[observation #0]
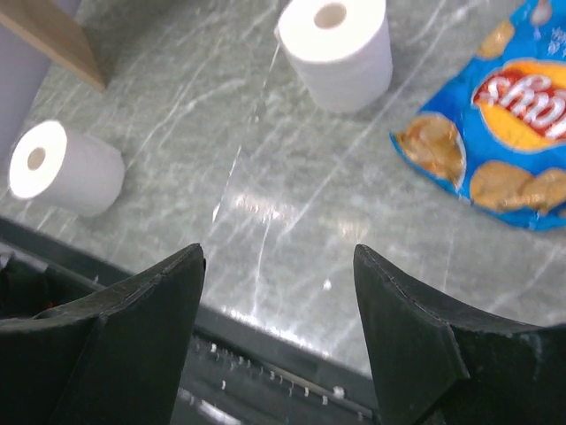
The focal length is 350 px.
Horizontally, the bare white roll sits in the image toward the left.
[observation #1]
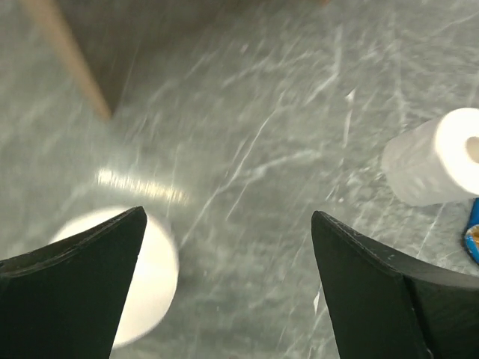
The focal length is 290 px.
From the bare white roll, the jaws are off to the left as seen in the photo.
